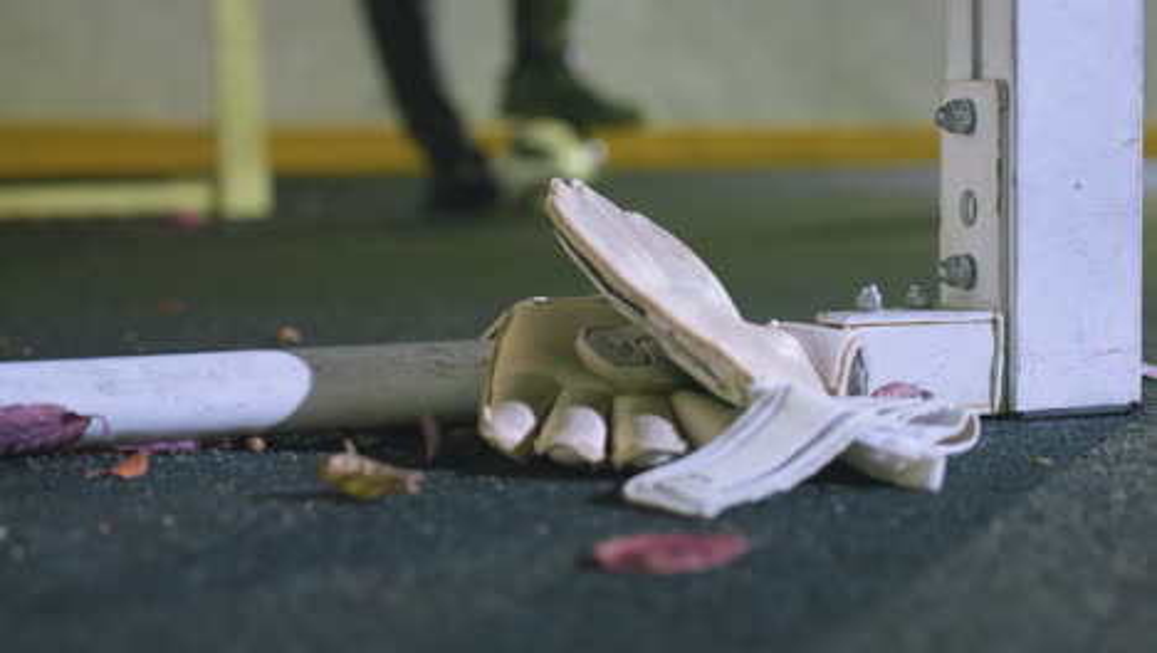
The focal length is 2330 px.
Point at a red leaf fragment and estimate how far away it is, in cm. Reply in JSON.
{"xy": [671, 552], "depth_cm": 90.7}
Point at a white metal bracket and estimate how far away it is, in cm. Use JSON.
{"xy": [972, 196], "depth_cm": 118.2}
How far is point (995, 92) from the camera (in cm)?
115.4
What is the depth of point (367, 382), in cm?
114.9
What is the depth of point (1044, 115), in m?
1.147
